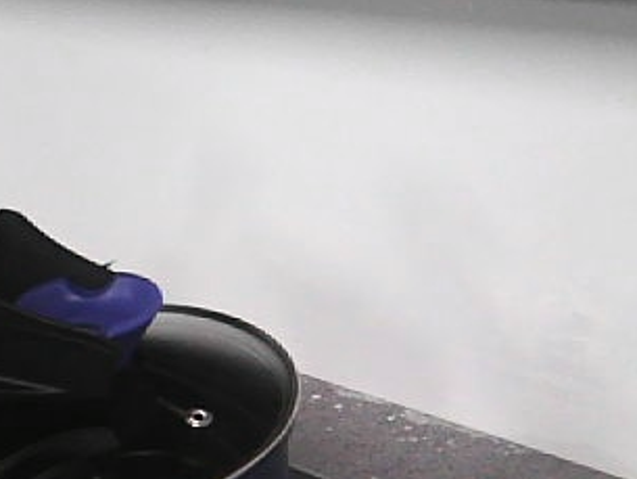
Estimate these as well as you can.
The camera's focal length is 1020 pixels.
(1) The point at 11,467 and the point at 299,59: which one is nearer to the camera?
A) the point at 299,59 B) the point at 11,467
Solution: B
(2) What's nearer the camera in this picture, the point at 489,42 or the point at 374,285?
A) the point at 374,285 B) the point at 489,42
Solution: B
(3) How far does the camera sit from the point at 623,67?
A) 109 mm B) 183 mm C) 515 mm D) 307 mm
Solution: C
